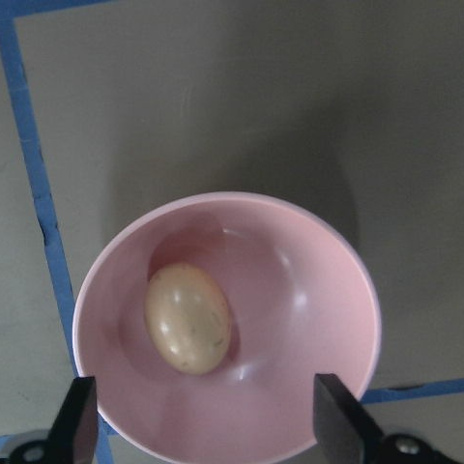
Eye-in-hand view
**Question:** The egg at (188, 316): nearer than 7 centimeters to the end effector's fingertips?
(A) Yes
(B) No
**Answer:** (A)

